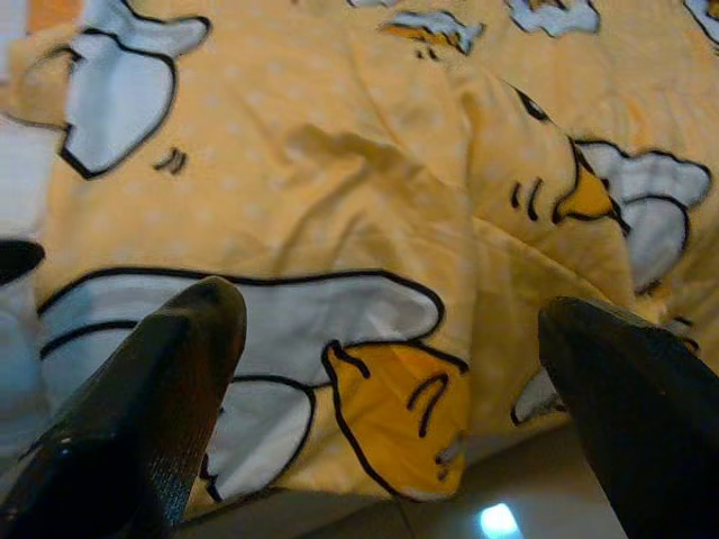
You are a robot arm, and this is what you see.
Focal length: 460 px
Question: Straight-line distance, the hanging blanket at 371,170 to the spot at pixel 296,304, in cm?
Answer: Around 10.5 cm.

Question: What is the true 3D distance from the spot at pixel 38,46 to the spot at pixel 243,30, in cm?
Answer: Around 14.8 cm.

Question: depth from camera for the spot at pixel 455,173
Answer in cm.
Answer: Around 31.4 cm.

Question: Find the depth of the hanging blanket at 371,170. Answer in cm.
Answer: Around 31.0 cm.

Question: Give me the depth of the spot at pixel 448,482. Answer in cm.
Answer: Around 33.6 cm.

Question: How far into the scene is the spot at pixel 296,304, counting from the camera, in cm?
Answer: Around 30.2 cm.

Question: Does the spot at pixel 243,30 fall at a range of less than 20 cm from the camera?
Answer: Nope.

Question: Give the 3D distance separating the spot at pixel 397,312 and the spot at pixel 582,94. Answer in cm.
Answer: Around 26.7 cm.

